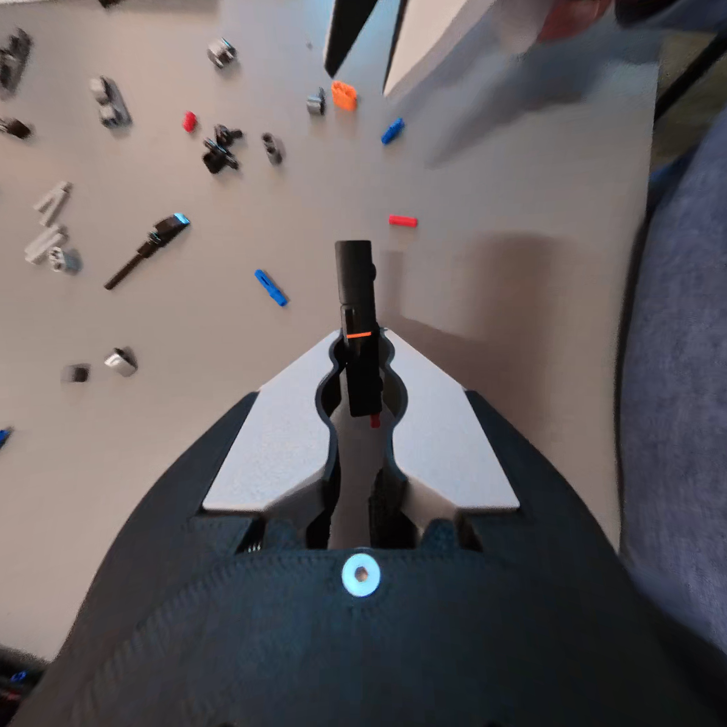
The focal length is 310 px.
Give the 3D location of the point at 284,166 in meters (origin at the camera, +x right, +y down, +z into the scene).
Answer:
(-0.047, -0.117, 0.180)

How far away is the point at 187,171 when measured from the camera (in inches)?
7.18

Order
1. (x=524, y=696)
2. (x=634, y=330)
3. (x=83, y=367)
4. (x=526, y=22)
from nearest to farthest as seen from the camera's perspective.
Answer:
(x=524, y=696) → (x=526, y=22) → (x=634, y=330) → (x=83, y=367)

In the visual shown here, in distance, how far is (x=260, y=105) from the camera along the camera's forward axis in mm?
187

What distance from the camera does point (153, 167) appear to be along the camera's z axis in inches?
7.22

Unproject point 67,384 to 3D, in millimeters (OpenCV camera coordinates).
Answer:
(-161, 11, 166)

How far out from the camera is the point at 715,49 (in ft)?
1.569

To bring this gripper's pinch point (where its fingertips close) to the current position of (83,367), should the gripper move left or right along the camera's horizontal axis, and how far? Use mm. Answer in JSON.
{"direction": "left", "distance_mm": 154}

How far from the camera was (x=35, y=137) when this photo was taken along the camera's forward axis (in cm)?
18.9

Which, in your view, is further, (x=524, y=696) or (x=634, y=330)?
(x=634, y=330)

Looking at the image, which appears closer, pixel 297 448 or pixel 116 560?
pixel 116 560

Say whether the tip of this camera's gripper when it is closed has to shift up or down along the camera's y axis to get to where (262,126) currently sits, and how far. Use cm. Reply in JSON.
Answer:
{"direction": "up", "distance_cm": 12.8}

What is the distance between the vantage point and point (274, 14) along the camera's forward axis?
19.6 centimetres

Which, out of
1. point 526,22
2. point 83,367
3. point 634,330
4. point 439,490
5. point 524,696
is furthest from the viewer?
point 83,367

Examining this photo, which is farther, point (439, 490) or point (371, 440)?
point (371, 440)

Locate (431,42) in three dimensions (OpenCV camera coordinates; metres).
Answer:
(0.021, -0.098, 0.094)

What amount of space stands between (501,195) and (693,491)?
162 mm

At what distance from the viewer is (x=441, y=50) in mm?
98

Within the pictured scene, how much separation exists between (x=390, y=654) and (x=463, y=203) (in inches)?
7.57

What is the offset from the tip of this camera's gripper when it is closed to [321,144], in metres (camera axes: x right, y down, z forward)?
(-0.025, -0.115, 0.030)

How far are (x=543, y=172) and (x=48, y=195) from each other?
288 mm

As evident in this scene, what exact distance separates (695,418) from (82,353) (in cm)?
29.0

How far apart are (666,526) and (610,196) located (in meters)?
0.166

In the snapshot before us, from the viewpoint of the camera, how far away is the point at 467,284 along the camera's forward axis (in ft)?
0.546

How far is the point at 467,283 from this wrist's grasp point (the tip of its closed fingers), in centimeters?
6.5

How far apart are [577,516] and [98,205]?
0.868 ft

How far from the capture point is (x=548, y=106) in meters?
0.179
